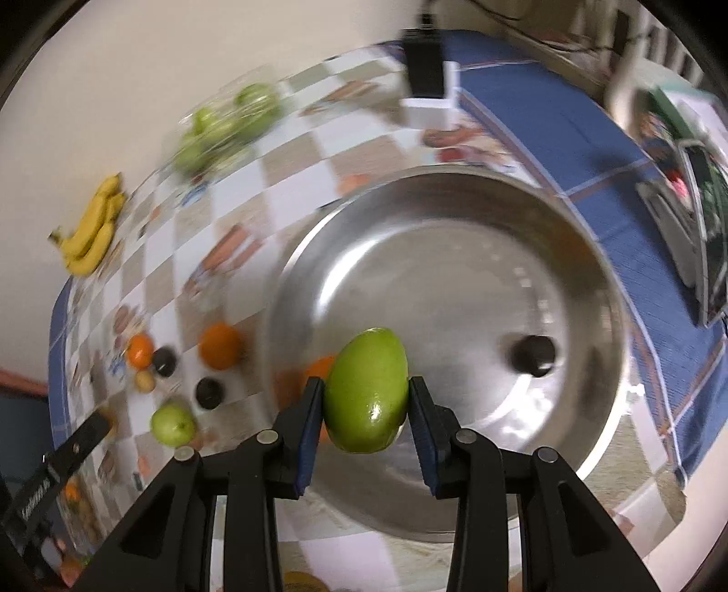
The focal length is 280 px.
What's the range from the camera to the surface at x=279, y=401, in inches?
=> 6.3 in
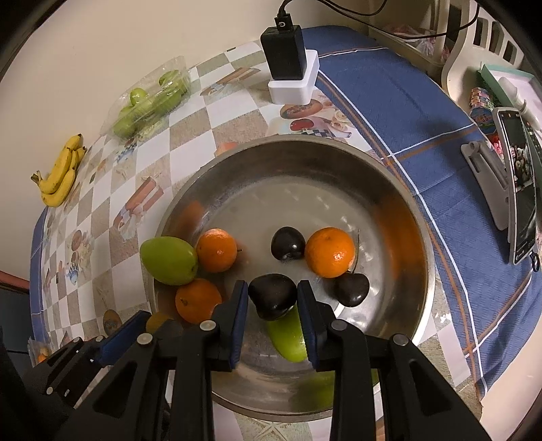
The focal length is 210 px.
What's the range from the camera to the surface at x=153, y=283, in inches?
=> 6.4 in
